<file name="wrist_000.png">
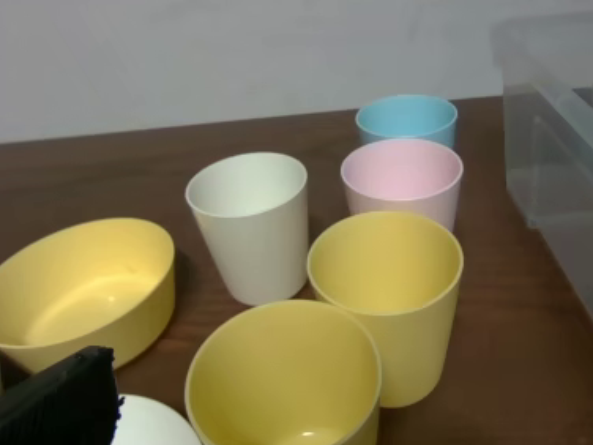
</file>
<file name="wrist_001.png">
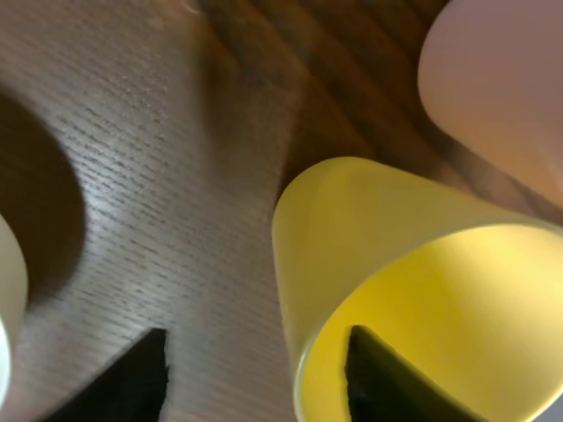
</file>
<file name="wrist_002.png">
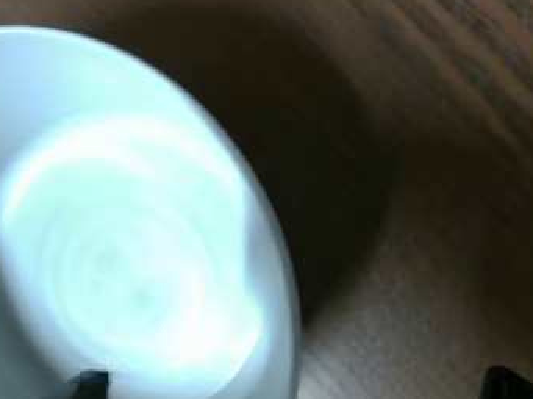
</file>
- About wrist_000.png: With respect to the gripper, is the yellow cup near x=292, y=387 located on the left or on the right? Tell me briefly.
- Left, I think.
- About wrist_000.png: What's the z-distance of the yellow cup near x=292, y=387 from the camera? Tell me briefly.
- Estimated at 247 millimeters.
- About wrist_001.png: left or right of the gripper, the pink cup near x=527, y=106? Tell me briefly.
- That's right.
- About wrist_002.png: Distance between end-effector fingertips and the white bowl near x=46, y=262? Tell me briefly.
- Close to 88 millimeters.
